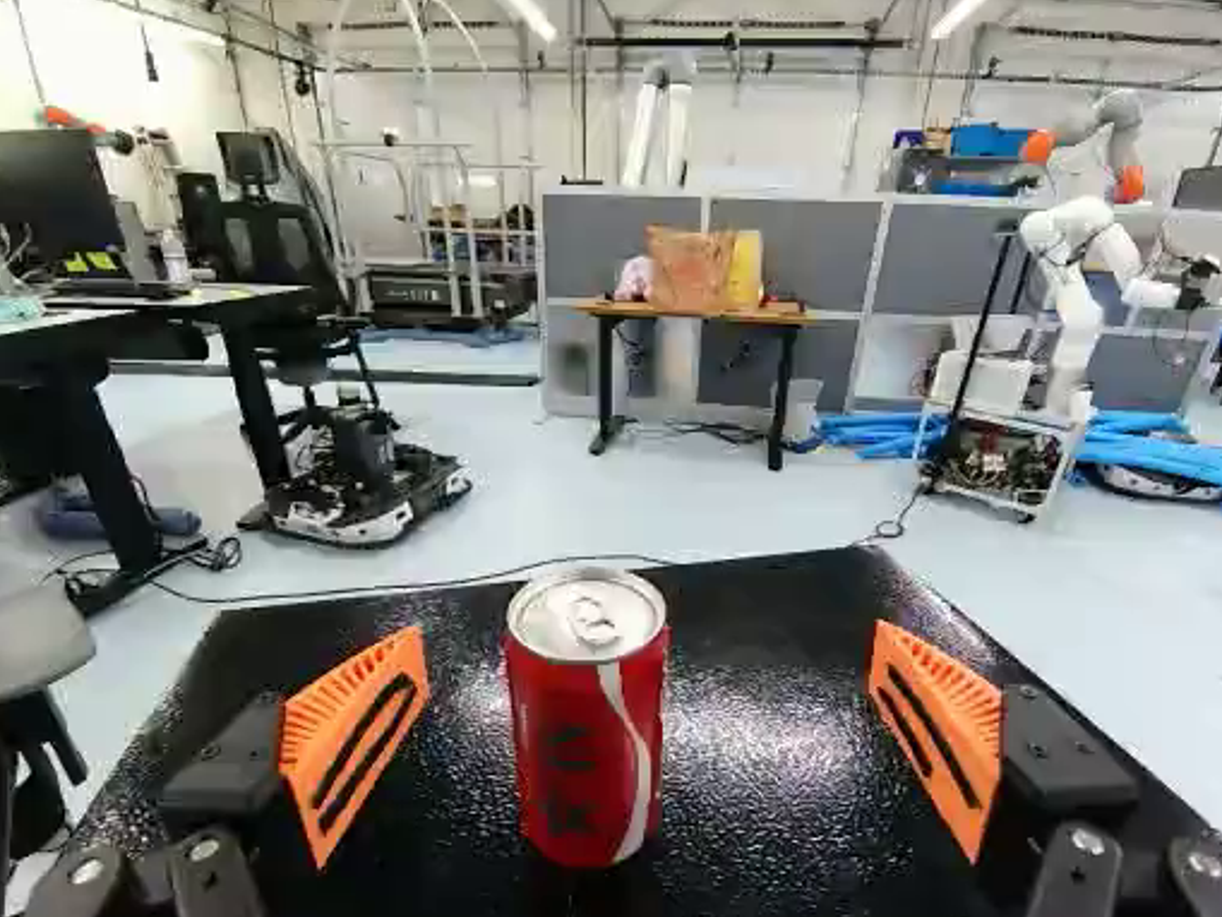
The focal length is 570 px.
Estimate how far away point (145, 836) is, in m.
0.221
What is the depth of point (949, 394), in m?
2.404
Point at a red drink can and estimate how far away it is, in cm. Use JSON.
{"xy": [584, 735], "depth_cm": 18.8}
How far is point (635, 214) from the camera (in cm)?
277.0
